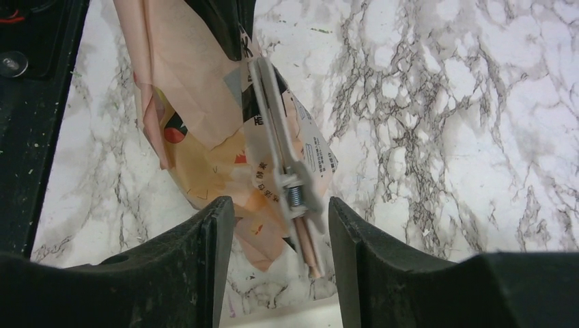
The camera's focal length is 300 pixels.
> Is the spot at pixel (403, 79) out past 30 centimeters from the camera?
Yes.
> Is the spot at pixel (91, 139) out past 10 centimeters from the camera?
Yes.
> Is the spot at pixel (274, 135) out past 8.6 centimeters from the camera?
Yes.
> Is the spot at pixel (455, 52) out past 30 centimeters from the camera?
Yes.
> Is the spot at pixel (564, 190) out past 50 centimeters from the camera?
No.
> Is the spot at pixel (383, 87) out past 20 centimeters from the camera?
Yes.
